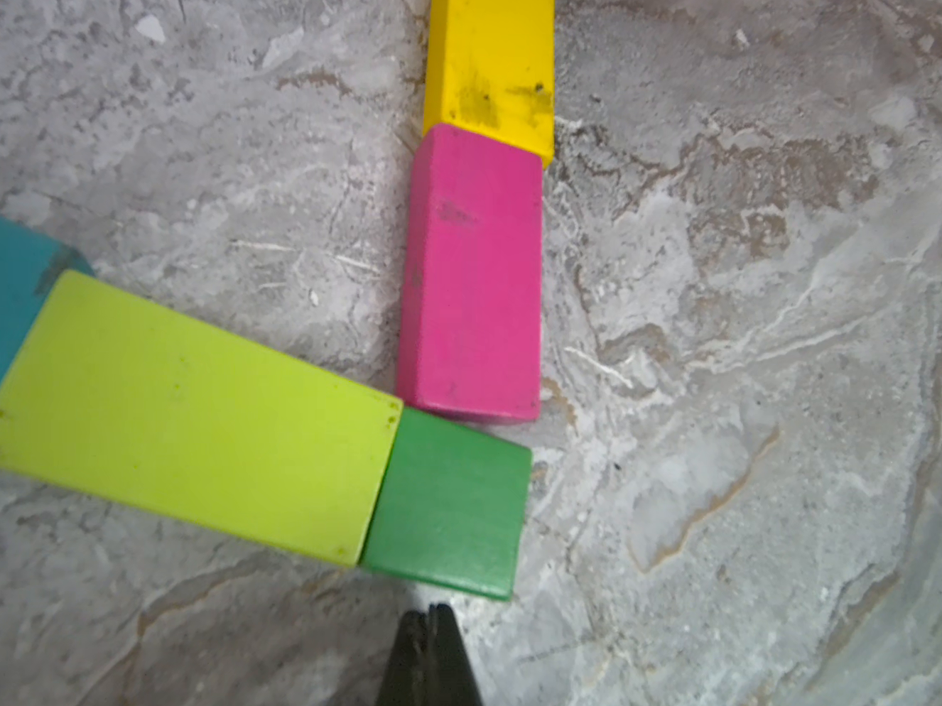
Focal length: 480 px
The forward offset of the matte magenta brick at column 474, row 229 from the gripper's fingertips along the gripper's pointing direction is 4.1 cm.
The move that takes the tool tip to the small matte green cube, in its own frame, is 0.4 cm right, 2.2 cm up and 0.4 cm forward.
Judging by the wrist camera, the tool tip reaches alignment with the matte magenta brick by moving up.
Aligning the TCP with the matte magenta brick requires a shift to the right.
